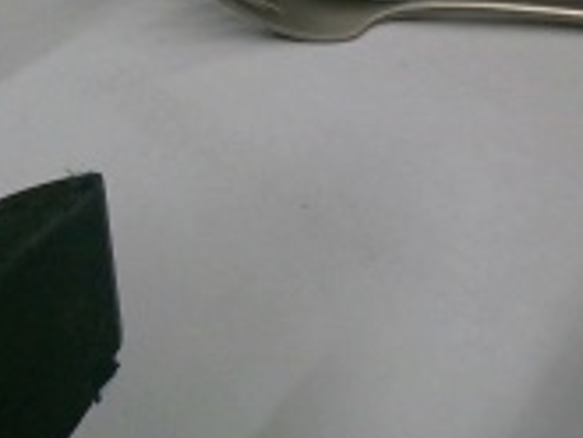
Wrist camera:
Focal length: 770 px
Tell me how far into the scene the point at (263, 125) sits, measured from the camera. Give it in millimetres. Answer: Looks like 176mm.
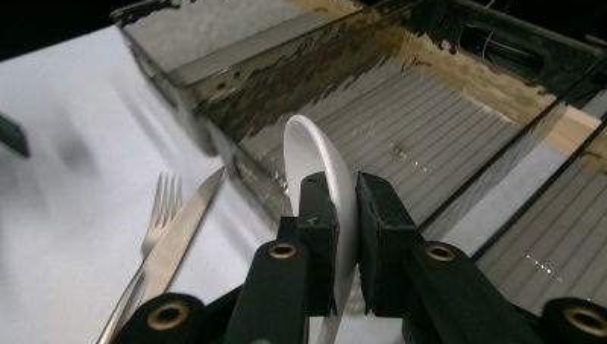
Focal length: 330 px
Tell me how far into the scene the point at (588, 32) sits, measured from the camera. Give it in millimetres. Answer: Looks like 1088mm.
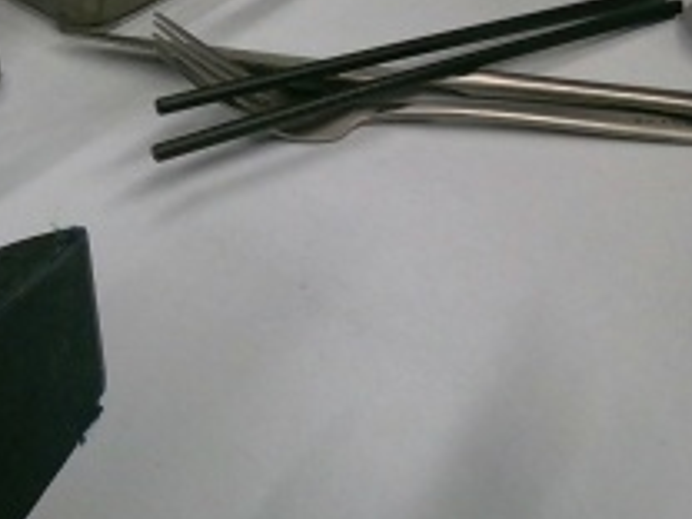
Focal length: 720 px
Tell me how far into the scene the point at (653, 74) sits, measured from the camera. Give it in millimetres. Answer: Looks like 262mm.
